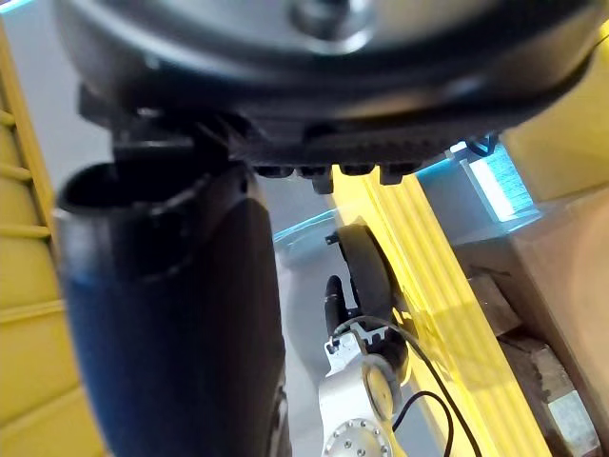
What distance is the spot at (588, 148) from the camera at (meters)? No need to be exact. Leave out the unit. 0.60
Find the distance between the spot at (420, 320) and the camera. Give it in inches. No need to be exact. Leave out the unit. 11
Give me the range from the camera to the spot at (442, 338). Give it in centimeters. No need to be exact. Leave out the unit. 25
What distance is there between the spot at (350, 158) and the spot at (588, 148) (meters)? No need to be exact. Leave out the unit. 0.80
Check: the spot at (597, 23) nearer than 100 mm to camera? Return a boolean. True
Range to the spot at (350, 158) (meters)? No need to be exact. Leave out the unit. 0.08
